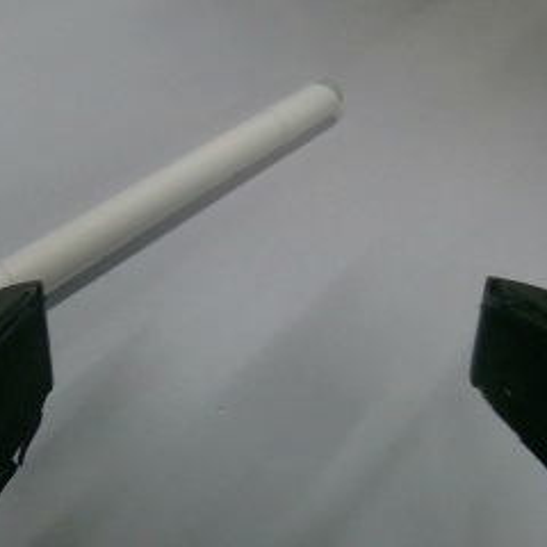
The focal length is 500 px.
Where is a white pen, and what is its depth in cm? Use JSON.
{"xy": [160, 206], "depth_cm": 13.7}
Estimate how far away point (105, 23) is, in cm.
18.6
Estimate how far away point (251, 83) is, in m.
0.175
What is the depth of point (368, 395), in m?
0.122
